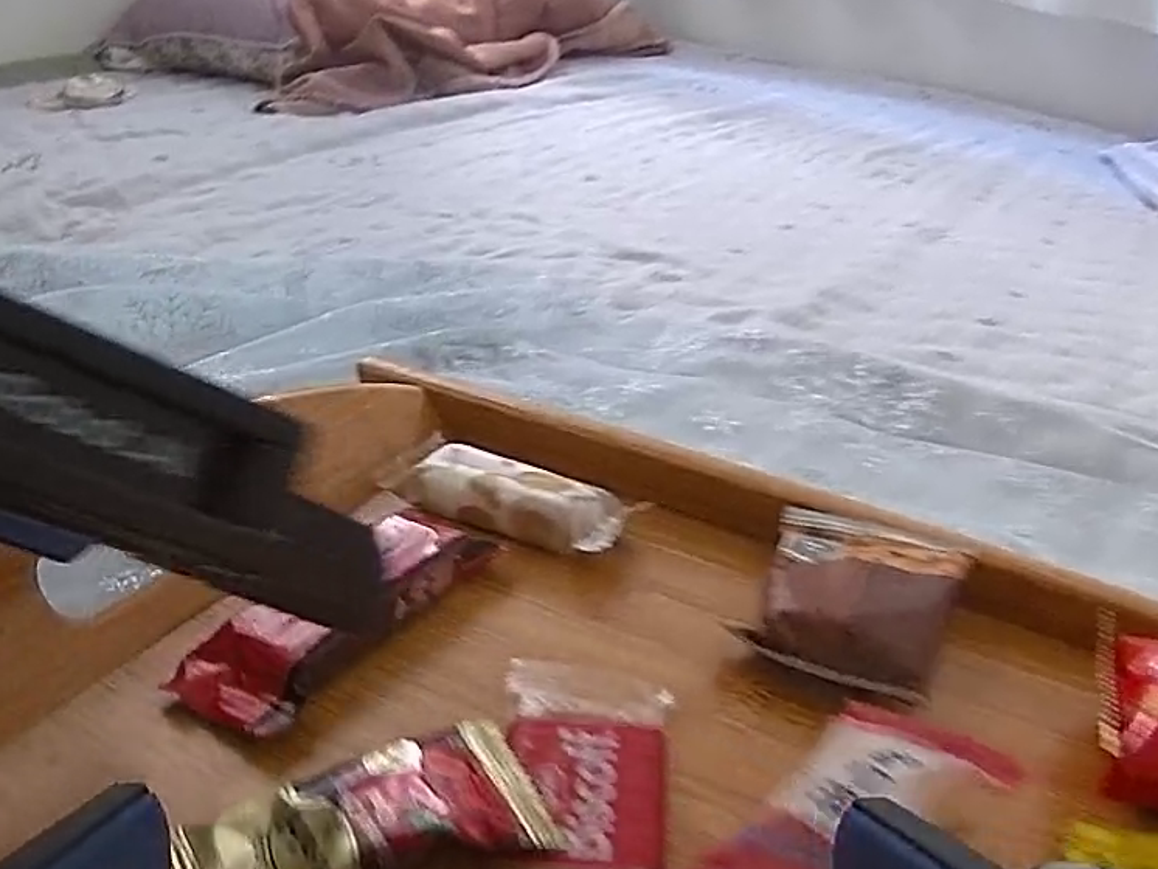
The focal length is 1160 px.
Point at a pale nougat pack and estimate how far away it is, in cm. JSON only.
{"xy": [509, 492], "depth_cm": 32.8}
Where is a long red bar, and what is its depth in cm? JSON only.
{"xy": [270, 657], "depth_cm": 25.8}
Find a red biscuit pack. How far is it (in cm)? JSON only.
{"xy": [590, 799], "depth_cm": 23.0}
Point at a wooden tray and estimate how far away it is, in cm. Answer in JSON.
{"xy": [644, 463], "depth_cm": 34.8}
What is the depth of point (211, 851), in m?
0.217
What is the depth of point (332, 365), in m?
0.427
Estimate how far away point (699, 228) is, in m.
0.689
